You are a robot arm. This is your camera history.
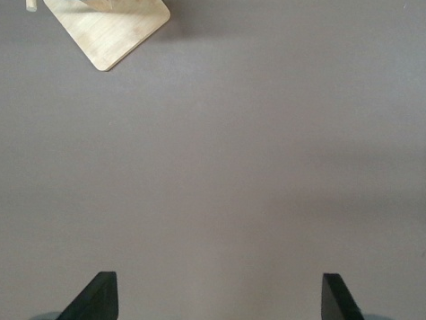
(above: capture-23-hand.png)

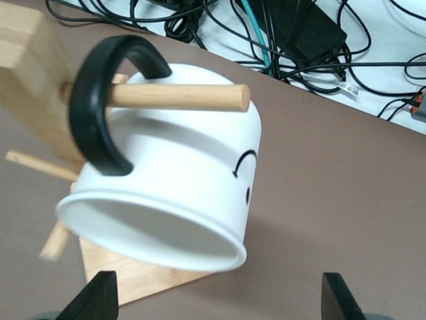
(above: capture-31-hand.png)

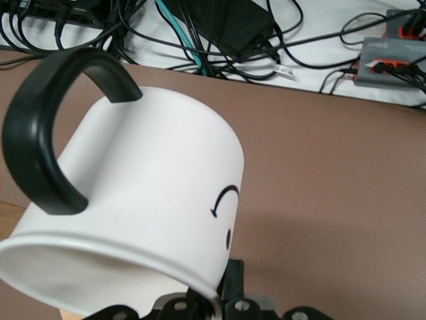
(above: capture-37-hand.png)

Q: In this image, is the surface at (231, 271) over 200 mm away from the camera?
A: No.
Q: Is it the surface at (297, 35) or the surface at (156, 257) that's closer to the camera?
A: surface at (156, 257)
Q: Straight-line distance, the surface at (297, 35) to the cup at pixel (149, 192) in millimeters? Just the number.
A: 487
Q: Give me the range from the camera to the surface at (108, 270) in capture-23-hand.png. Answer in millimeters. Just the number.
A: 686
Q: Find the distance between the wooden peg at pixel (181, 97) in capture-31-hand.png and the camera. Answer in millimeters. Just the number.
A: 126
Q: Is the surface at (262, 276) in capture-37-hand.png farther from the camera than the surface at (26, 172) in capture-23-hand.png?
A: No.
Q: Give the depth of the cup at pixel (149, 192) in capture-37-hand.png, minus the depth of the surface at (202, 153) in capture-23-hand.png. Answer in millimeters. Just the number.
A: -503
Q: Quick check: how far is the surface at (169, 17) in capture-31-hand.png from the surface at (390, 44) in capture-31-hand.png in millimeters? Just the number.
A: 361
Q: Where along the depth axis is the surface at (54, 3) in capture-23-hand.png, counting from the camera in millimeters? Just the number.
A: 611
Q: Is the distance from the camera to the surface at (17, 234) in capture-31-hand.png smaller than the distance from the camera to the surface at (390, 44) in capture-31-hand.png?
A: Yes.
